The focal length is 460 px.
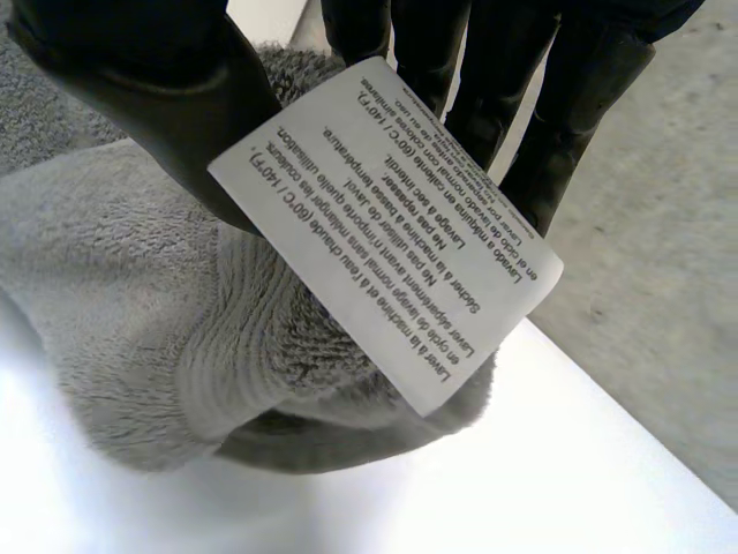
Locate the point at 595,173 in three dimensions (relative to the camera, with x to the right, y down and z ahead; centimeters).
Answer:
(31.8, -13.7, 62.3)

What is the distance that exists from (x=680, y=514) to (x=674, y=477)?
58 mm

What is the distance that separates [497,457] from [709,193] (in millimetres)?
415

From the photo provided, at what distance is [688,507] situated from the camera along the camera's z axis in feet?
1.729

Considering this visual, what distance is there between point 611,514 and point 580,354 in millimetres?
246

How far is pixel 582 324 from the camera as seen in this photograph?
2.148 ft

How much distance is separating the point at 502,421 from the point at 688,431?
0.301 m

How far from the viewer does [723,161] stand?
53.7cm

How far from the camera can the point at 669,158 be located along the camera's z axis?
22.42 inches

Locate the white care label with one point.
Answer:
(393, 230)

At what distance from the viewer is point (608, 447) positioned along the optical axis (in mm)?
540

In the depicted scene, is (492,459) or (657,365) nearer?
(492,459)

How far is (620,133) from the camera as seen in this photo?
599 mm

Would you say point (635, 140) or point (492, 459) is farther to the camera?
point (635, 140)

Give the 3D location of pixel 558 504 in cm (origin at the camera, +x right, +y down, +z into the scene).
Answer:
(18.8, 22.4, 43.6)

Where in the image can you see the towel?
(111, 289)

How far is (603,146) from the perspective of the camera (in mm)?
614

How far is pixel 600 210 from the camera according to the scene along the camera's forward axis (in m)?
0.625
